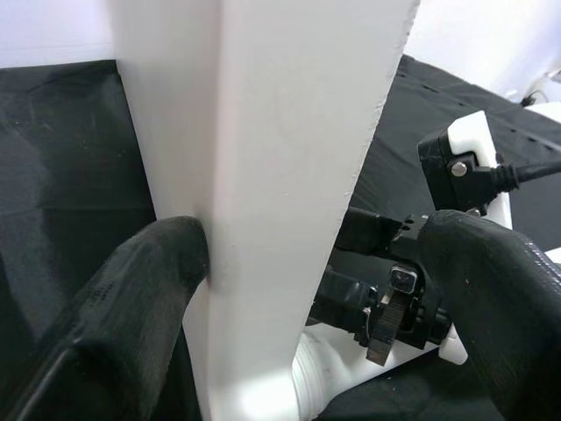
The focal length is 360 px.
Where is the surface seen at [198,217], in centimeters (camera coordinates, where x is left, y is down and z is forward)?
(2.4, 0.2, 9.9)

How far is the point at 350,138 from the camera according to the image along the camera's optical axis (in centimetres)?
8.4

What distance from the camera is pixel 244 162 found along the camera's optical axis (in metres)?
0.078

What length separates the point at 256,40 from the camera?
0.210 ft

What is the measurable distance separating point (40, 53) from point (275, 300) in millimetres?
462

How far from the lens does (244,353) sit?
13.4 cm

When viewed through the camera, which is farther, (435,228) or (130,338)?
(435,228)

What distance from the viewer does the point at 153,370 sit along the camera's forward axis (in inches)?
2.55

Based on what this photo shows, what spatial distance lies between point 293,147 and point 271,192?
1.2 cm

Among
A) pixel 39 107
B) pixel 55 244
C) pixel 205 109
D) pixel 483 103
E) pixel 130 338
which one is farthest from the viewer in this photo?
pixel 483 103

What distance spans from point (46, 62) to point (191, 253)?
466mm

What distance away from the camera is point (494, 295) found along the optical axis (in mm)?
69

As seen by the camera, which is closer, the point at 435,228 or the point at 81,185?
the point at 435,228

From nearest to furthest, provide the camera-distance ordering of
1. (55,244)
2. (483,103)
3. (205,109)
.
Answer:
(205,109) → (55,244) → (483,103)

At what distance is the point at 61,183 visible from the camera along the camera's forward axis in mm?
288

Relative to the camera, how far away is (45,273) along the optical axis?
222mm

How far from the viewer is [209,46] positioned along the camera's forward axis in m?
0.072

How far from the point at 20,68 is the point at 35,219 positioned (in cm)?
25.5

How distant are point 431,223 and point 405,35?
47 millimetres

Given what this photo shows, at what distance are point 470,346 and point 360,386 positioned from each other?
0.463 feet

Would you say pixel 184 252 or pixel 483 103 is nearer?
pixel 184 252

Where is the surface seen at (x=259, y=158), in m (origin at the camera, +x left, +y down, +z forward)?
(0.006, -0.011, 0.078)

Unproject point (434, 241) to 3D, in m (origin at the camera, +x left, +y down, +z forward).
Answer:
(-0.038, 0.008, 0.091)
